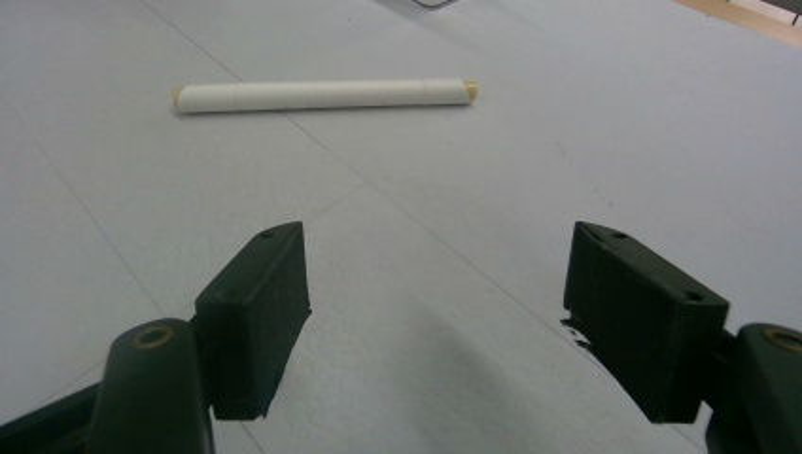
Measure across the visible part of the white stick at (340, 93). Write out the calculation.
Physical size ≈ 14.8 cm
Endpoints: (173, 100), (477, 89)
Size in pixels = √((477 - 173)² + (100 - 89)²) = 304 px
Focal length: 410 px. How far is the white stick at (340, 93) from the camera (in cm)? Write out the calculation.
Distance = focal length · physical size / size in pixels = 410 · 14.8 / 304 = 20.0 cm
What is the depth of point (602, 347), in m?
0.087
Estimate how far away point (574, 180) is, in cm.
19.1
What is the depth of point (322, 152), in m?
0.190
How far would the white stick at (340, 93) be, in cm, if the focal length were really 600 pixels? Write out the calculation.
Distance = focal length · physical size / size in pixels = 600 · 14.8 / 304 = 29.2 cm
